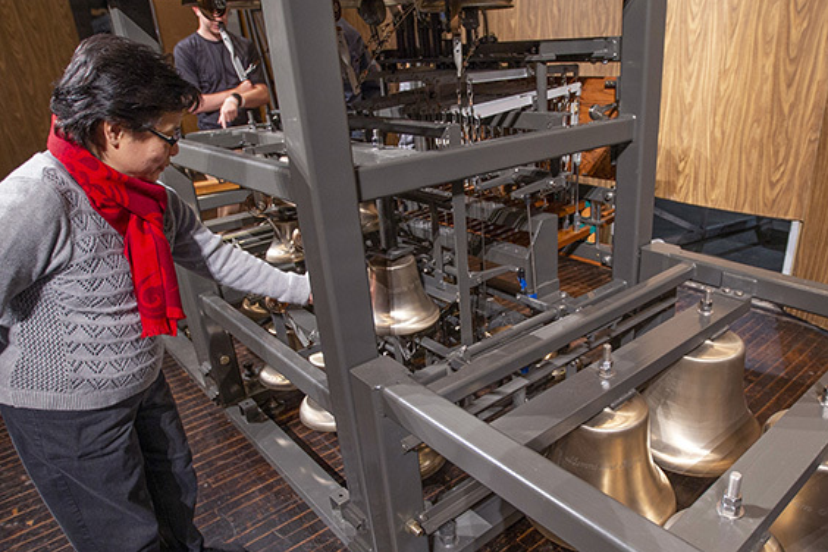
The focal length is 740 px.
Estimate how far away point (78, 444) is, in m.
1.800
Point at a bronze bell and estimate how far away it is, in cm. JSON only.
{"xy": [824, 505], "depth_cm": 169.6}
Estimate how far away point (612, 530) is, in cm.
118.9
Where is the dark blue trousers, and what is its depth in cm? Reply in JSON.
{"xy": [118, 494], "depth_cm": 188.2}
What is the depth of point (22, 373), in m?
1.714
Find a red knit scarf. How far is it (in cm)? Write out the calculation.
Location: (134, 228)
Opposite edges: (55, 119), (175, 333)
Apparent size = √((175 - 55)² + (333 - 119)²) = 245 px
Physical size ≈ 57.9 cm
Distance = focal length · physical size / apparent size = 740 · 57.9 / 245 = 174.9 cm
